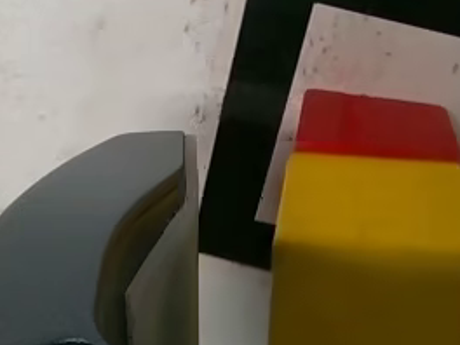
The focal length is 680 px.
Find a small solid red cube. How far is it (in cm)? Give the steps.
Position in the image: (342, 124)
Opposite edges: (300, 119), (453, 132)
Size in the image = √((453 − 300)² + (132 − 119)²) = 154 px
Actual size ≈ 3.9 cm
Distance = focal length × actual size ÷ size in the image = 680 × 3.9 ÷ 154 = 17.2 cm
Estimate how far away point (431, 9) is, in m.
0.180
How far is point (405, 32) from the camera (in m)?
0.184
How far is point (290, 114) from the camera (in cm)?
20.1
